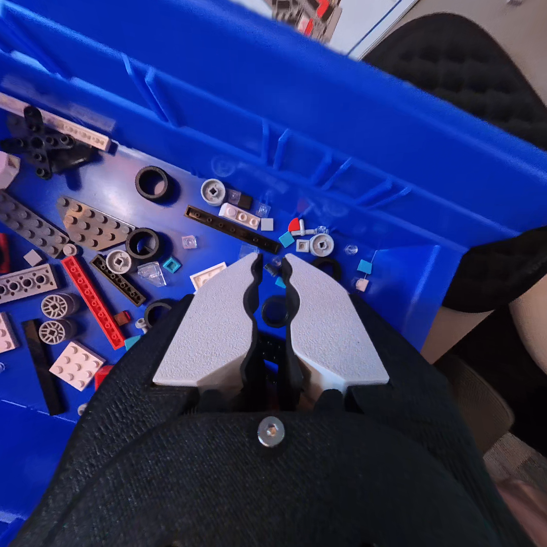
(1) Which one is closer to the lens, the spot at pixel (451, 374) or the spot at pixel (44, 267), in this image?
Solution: the spot at pixel (44, 267)
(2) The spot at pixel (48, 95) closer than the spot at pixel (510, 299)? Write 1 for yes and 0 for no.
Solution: 1
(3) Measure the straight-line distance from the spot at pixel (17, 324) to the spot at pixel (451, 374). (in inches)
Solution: 14.7 inches
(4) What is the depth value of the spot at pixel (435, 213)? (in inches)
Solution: 3.5 inches
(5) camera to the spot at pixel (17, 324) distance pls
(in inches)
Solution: 5.8 inches
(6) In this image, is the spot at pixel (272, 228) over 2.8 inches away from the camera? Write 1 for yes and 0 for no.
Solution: 1
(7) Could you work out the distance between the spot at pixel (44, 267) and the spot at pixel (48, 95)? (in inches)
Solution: 3.7 inches
